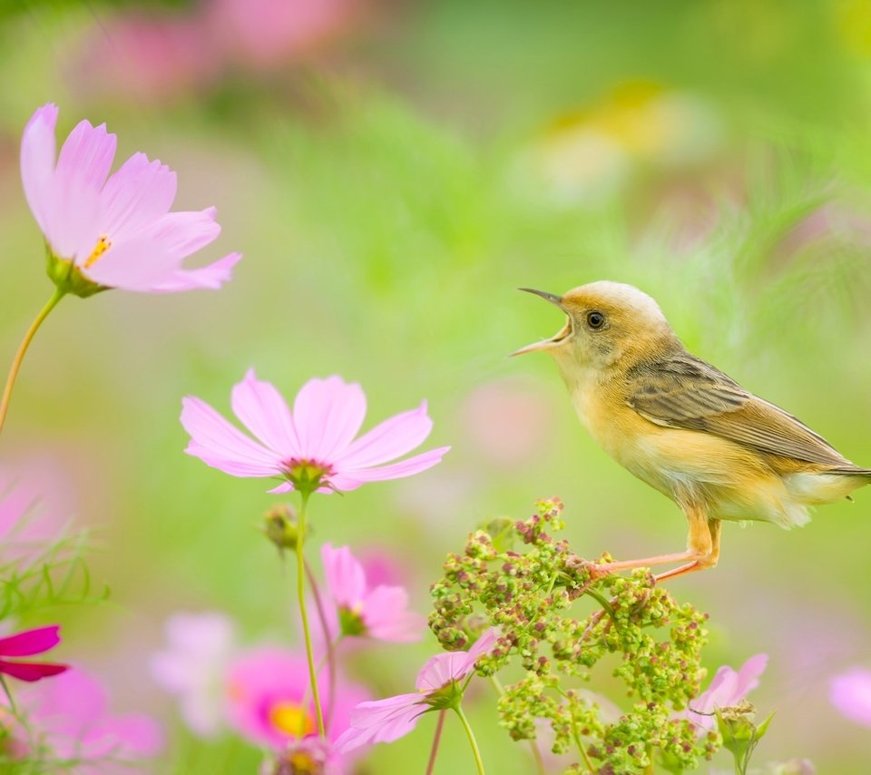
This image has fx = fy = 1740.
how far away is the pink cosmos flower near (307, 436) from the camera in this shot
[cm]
40.2 cm or so.

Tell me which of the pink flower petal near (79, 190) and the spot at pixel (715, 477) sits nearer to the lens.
The pink flower petal near (79, 190) is nearer.

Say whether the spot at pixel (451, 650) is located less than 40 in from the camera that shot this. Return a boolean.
True

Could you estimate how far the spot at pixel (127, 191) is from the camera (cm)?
The spot at pixel (127, 191) sits about 38.7 cm away.

